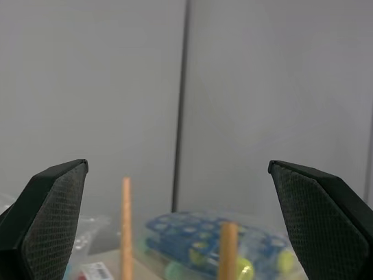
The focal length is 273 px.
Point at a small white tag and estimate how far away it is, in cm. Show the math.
Position in the image: (96, 272)
Edges: (84, 275), (109, 270)
Size in the image = √((109 - 84)² + (275 - 270)²) = 25 px
Physical size ≈ 3.9 cm
Distance = focal length · physical size / size in the image = 273 · 3.9 / 25 = 42.6 cm
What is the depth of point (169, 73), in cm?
80.5
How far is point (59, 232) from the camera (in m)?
0.075
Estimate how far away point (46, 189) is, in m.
0.071
